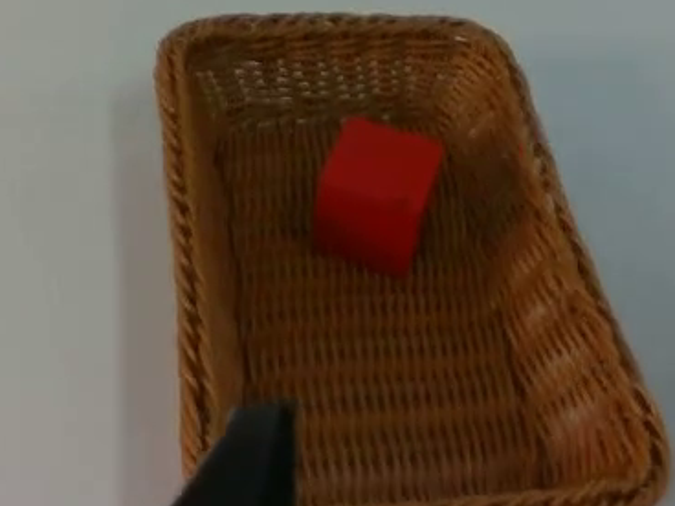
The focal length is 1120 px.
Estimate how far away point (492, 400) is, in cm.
50.0
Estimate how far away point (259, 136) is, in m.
0.60
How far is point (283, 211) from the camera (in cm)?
56.3
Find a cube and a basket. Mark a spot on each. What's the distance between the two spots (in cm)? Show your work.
Cube: at (378, 195), depth ≈ 50.3 cm
Basket: at (186, 253), depth ≈ 47.4 cm
Gap across the image ≈ 8.6 cm
Depth gap = 50.3 - 47.4 = 2.9 cm
Straight-line distance = √(gap across the image² + depth gap²) = √(8.6² + 2.9²) = 9.1 cm
